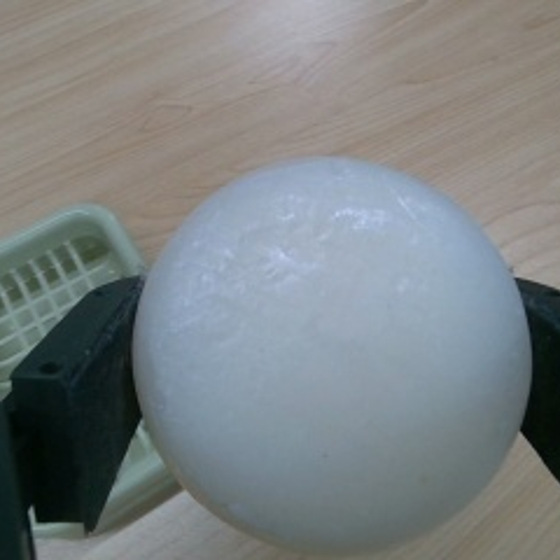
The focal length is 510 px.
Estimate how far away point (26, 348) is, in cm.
21.0
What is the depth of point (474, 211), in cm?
25.2
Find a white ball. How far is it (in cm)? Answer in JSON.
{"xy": [332, 355], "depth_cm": 6.8}
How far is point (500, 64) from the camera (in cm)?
29.4
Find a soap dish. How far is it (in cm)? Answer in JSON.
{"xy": [5, 292], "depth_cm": 22.1}
